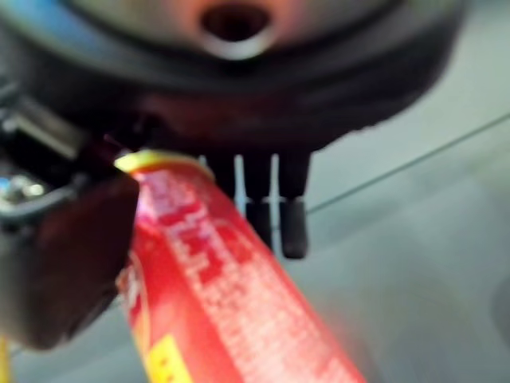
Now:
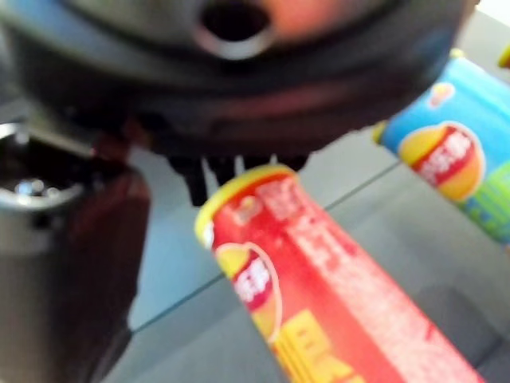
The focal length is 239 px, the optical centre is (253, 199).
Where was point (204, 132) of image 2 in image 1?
on the gripper
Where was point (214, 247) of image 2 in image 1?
moved
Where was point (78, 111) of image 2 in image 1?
on the gripper
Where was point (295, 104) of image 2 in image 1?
on the gripper
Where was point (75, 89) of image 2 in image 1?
on the gripper
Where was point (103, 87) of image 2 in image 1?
on the gripper
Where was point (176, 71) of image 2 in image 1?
on the gripper
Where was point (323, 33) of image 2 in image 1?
on the gripper
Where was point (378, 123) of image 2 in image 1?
on the gripper
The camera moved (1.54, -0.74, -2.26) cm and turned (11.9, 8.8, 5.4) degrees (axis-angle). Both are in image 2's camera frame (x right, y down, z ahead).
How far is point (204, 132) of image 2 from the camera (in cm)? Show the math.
Match in image 1: it moves with the camera, so can't triangulate
Estimated depth ≈ 6.0 cm
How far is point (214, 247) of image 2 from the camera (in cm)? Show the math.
Match in image 1: it moved, so can't triangulate
Estimated depth ≈ 12.1 cm
